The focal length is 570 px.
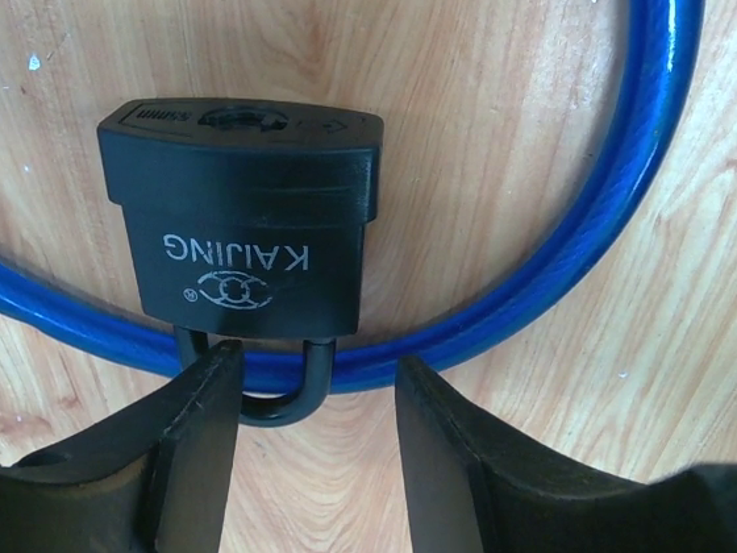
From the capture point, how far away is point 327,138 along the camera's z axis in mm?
110

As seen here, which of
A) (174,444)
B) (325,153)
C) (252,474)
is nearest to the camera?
(174,444)

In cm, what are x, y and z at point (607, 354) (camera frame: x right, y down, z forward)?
(6.5, 2.2, 16.1)

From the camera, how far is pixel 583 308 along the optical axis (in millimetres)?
153

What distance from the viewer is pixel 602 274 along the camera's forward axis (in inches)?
5.78

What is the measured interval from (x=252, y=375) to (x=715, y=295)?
123 millimetres

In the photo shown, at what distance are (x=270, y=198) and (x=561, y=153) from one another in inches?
2.59

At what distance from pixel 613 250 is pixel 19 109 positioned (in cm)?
14.8

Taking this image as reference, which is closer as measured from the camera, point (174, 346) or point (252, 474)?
point (174, 346)

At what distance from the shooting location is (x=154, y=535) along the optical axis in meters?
0.070

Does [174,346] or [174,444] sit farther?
[174,346]

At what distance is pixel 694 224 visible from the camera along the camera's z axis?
137 millimetres

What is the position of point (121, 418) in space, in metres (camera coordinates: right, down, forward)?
(-0.041, 0.024, 0.091)

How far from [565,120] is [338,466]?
13.4 centimetres

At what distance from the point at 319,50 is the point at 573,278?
76mm

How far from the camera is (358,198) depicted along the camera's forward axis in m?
0.112

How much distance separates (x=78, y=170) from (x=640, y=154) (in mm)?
129

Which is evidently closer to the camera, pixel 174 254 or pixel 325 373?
pixel 174 254

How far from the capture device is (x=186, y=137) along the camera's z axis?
10.7cm

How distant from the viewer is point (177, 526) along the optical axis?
8.1 cm

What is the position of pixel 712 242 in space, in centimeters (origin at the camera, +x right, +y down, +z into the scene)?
(8.0, -0.8, 14.0)

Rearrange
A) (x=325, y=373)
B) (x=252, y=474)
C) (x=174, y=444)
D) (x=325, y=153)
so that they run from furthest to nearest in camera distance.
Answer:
1. (x=252, y=474)
2. (x=325, y=373)
3. (x=325, y=153)
4. (x=174, y=444)

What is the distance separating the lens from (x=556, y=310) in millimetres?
154
